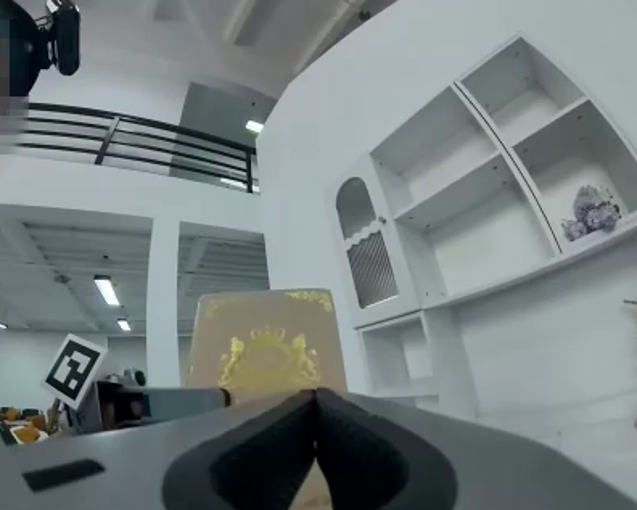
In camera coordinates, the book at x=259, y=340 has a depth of 0.239m.
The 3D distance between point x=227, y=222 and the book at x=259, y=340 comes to 1.970m.
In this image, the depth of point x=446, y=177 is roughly 0.896m.
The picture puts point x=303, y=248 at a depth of 1.628m.
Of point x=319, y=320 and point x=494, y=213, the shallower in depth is point x=319, y=320.
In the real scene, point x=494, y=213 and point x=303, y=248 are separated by 1.146m, point to point.
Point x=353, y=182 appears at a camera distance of 0.971m.
